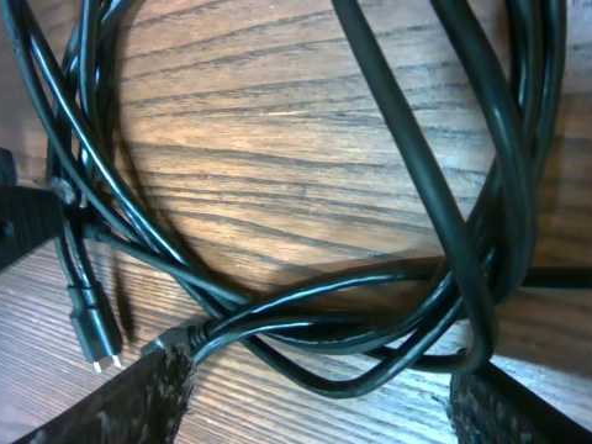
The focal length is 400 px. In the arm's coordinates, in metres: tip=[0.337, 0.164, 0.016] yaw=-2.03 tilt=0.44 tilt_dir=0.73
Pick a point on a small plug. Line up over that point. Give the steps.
Small plug: pixel (94, 321)
Where the gripper would land: (349, 332)
Gap right in the image ≈ -0.107 m
Gap up in the image ≈ -0.022 m (as if seen from straight overhead; perspective puts the point's pixel above the landing spot)
Image right, in the arm's axes = (cos(yaw), sin(yaw)) = (cos(-2.03), sin(-2.03)) = (-0.443, -0.896)
Image up, in the arm's axes = (-sin(yaw), cos(yaw)) = (0.896, -0.443)
Move = gap right * image right + gap up * image up = -0.107 * (-0.443, -0.896) + (-0.022) * (0.896, -0.443) = (0.028, 0.106) m
Target = tip + move = (0.337, 0.164) + (0.028, 0.106) = (0.365, 0.270) m
Length of the move = sqrt(0.028^2 + 0.106^2) = 0.110 m
Lined up before moving (within 0.02 m)? 0.110 >= 0.02, so no
